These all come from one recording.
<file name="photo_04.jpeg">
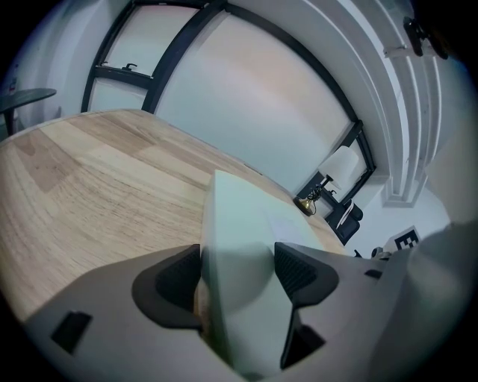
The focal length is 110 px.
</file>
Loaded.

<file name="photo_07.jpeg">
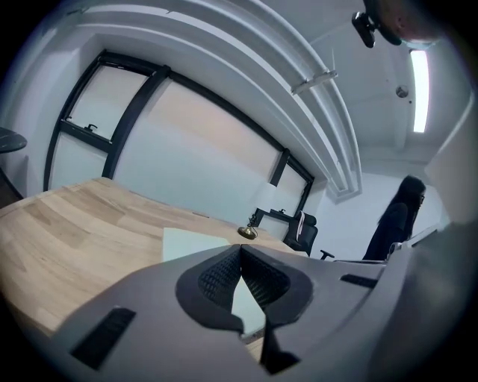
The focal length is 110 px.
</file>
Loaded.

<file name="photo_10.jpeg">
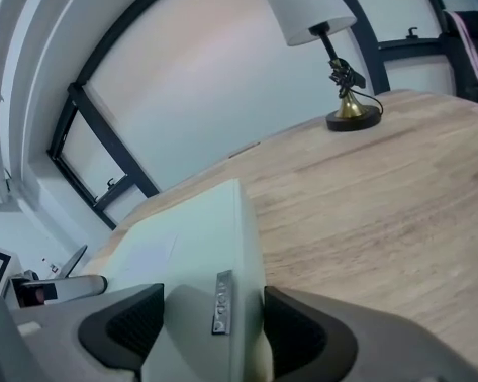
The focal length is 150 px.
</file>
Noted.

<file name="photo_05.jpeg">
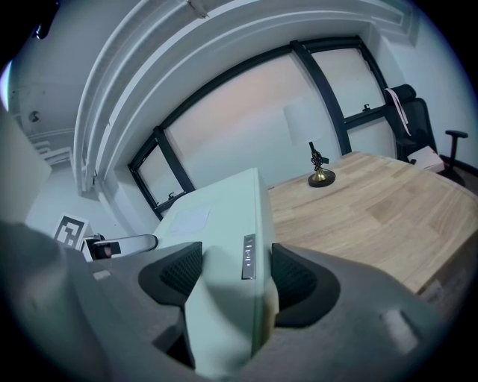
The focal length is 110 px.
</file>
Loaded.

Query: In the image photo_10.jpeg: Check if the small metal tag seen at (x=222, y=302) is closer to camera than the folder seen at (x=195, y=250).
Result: yes
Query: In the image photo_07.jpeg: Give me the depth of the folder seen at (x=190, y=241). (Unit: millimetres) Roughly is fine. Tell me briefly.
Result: Estimated at 305 millimetres.
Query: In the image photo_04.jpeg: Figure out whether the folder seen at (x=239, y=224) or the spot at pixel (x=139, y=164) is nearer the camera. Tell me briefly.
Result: The folder seen at (x=239, y=224) is closer.
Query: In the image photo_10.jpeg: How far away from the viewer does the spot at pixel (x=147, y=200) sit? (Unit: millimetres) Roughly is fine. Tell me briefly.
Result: About 658 millimetres.
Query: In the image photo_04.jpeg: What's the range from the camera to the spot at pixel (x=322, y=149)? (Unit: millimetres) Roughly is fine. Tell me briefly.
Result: The camera is 900 millimetres from the spot at pixel (x=322, y=149).
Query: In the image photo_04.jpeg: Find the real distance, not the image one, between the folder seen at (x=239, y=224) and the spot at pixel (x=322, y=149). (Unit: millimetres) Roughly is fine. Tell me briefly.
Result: Roughly 1206 millimetres in a straight line.
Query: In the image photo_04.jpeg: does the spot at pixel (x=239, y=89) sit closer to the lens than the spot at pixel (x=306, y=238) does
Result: no
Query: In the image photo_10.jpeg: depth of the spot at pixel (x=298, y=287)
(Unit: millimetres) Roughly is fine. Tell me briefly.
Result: 105 millimetres, roughly.
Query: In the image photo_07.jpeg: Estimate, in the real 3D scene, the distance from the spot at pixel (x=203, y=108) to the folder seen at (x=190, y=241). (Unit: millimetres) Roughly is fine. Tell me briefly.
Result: Estimated: 1111 millimetres.
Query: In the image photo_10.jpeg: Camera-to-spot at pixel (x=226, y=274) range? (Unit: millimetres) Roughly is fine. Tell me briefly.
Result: Estimated at 83 millimetres.
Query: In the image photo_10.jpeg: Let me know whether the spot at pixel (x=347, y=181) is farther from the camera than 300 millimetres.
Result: no
